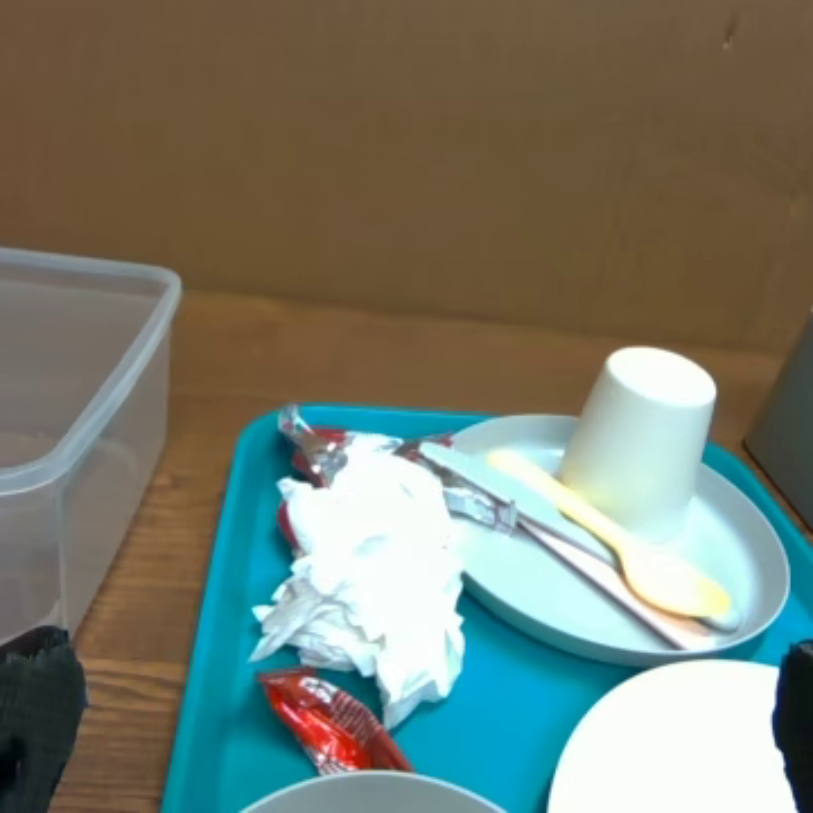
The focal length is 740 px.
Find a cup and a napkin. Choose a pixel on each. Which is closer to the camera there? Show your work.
Cup: pixel (642, 430), depth ≈ 36.4 cm
Napkin: pixel (366, 597), depth ≈ 27.5 cm
Compare the depths: 27.5 < 36.4
Closer to the camera: napkin
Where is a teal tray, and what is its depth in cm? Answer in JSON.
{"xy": [482, 741], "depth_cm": 27.6}
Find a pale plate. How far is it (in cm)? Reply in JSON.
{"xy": [536, 595], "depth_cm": 33.8}
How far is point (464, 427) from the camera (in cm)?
45.1
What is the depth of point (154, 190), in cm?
55.7
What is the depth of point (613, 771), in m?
0.260
